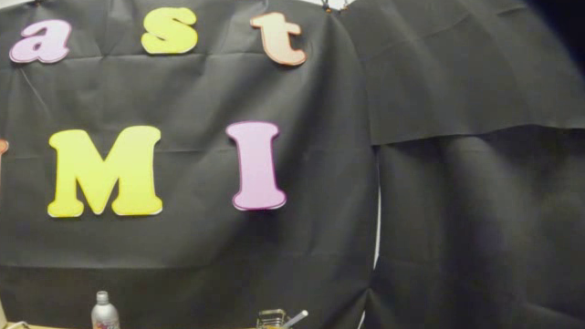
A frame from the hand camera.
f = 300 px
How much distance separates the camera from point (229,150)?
88.8 cm.

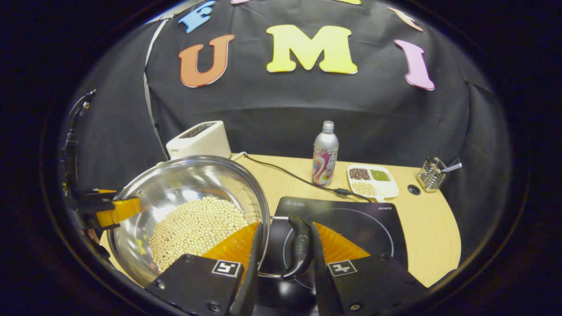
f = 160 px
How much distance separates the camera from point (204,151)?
41.6 cm.

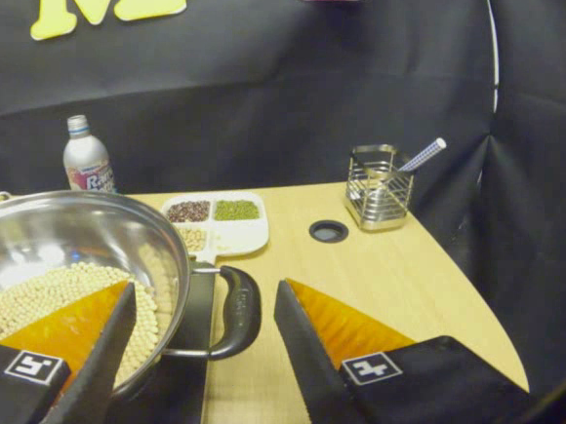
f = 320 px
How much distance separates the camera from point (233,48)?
51.2 cm.

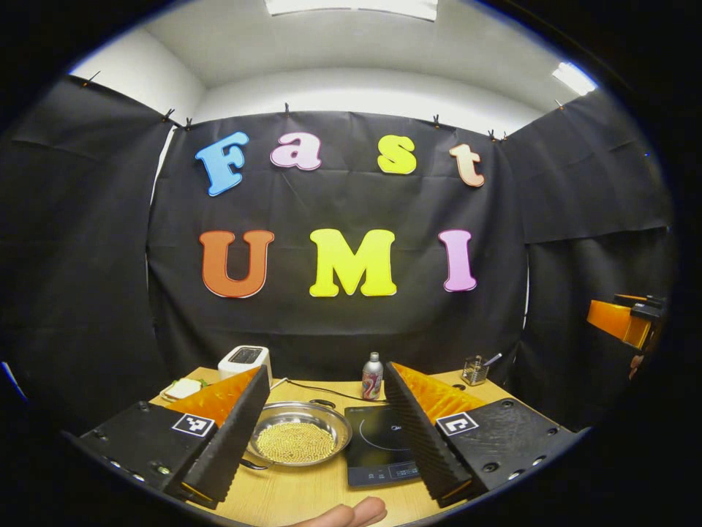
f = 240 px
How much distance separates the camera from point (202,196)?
83.1 cm.

